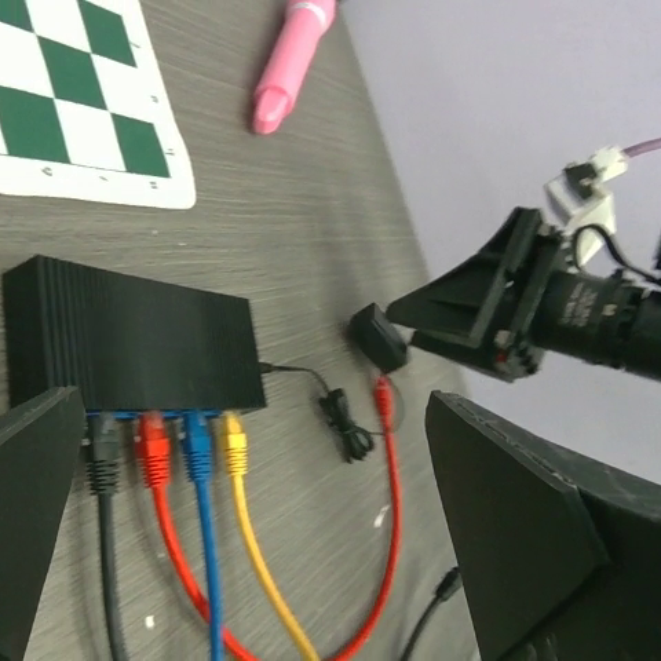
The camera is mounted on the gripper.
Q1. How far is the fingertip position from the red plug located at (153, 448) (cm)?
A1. 14.0

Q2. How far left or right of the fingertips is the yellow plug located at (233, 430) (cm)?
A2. left 1.3

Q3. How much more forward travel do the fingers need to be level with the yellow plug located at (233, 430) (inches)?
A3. 3.3

